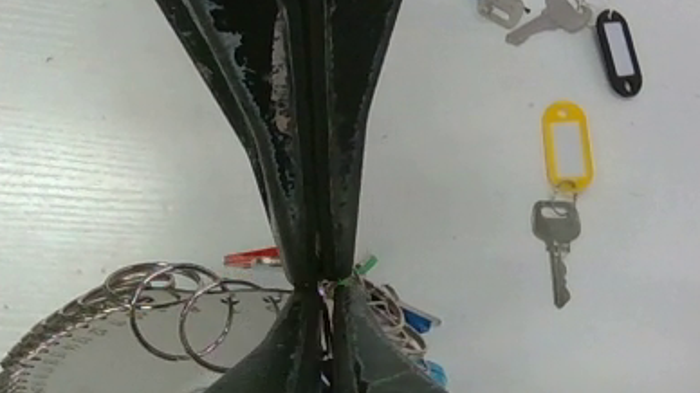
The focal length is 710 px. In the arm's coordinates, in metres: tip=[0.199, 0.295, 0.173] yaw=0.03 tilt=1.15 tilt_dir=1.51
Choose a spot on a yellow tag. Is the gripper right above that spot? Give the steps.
Yellow tag: pixel (563, 121)
Spot straight below the gripper: (252, 348)
Gap right in the picture: about 0.155 m
Gap up in the picture: about 0.115 m
Picture right, in the arm's axes = (cos(yaw), sin(yaw)) = (cos(0.03), sin(0.03)) = (1.000, 0.030)
Picture up, in the arm's axes = (-sin(yaw), cos(yaw)) = (-0.030, 1.000)
Move = gap right * picture right + gap up * picture up = 0.155 * (1.000, 0.030) + 0.115 * (-0.030, 1.000) = (0.152, 0.120) m
Goal = tip + move = (0.199, 0.295) + (0.152, 0.120) = (0.351, 0.415) m
Length of the move = sqrt(0.152^2 + 0.120^2) = 0.194 m
Lined up (within 0.02 m)? 0.194 >= 0.02, so no
